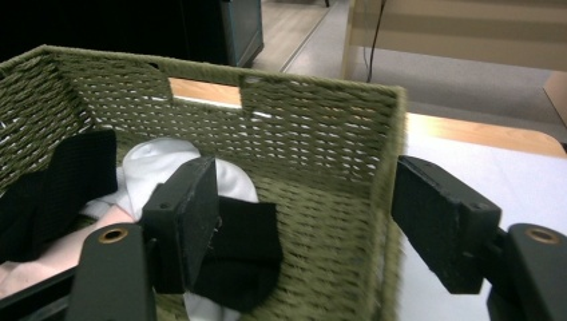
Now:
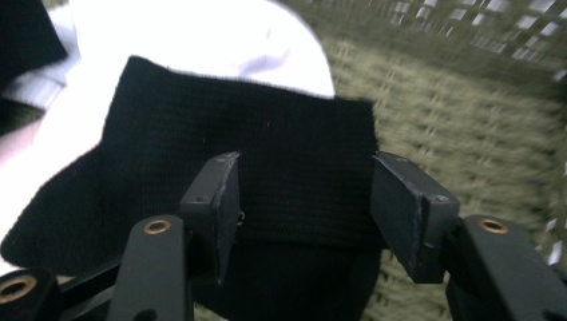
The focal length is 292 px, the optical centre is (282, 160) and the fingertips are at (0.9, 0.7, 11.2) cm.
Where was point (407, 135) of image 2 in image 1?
[298, 220]
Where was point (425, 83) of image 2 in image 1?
[307, 195]
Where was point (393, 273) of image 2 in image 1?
[289, 288]
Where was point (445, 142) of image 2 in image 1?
[318, 222]
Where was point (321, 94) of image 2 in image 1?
[251, 201]
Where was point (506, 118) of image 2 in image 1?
[346, 208]
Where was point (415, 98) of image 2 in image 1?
[301, 202]
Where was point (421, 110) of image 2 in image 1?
[305, 207]
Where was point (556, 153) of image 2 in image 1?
[369, 222]
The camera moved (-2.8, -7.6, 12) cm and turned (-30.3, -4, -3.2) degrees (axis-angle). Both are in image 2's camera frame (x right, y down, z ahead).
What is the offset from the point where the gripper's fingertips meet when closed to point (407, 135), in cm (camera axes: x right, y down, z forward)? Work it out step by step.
In image 1: (298, 220)
Lens distortion: small
With the camera's turn undone = (298, 220) rotated by (30.3, 4, 3.2) degrees = (321, 63)
Disparity in x = 321 - 407 = -86 px
Pixels from centre = 321 - 282 = 39 px
Depth = (focal length * move right - pixels from centre * move ahead) / disparity = (292 * (-2.8) - 39 * 12) / (-86) = (-817.6 - 468) / (-86) = -1285.6 / (-86) = 14.9 cm
Right of the camera = (x - centre x) * depth / focal length = (407 - 282) * 14.9 / 292 = 6.4 cm
Down from the camera = (y - centre y) * depth / focal length = (135 - 160) * 14.9 / 292 = -1.3 cm
Offset = (right, down, depth) - fingertips = (6.4, -1.3, 14.9) - (0.9, 0.7, 11.2) = (5.5, -2.0, 3.7) cm
If I closed now, would that point be between the fingertips? no
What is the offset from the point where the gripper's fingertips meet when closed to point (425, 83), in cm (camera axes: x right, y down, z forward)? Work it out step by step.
In image 1: (307, 195)
Lens distortion: small
With the camera's turn undone = (307, 195) rotated by (30.3, 4, 3.2) degrees = (334, 35)
Disparity in x = 334 - 425 = -91 px
Pixels from centre = 334 - 282 = 52 px
Depth = (focal length * move right - pixels from centre * move ahead) / disparity = (292 * (-2.8) - 52 * 12) / (-91) = (-817.6 - 624) / (-91) = -1441.6 / (-91) = 15.8 cm
Right of the camera = (x - centre x) * depth / focal length = (425 - 282) * 15.8 / 292 = 7.7 cm
Down from the camera = (y - centre y) * depth / focal length = (83 - 160) * 15.8 / 292 = -4.2 cm
Offset = (right, down, depth) - fingertips = (7.7, -4.2, 15.8) - (0.9, 0.7, 11.2) = (6.8, -4.9, 4.6) cm
If I closed now, would that point be between the fingertips? no
